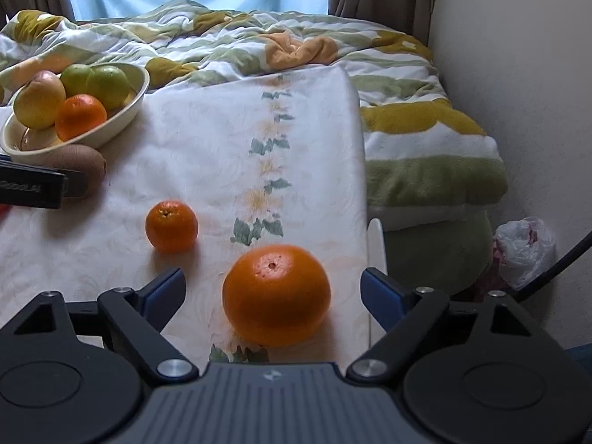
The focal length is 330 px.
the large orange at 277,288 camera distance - 14.9 cm.
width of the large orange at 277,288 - 5.4 cm.
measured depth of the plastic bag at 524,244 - 49.8 cm.
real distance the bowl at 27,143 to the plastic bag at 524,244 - 81.1 cm.
